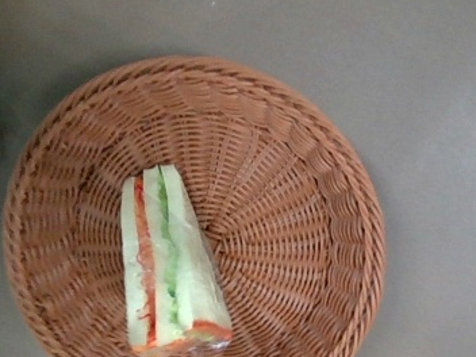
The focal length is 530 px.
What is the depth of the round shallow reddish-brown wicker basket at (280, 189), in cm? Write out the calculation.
True size ≈ 29.2 cm
Opposite edges: (22, 157), (367, 329)
Size in the image = sqrt((367 - 22)^2 + (329 - 157)^2) = 385 px
Distance from the camera = focal length * true size / size in the image = 530 * 29.2 / 385 = 40.2 cm
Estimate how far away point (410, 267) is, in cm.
44.2
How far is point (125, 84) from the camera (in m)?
0.372
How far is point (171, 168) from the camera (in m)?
0.410
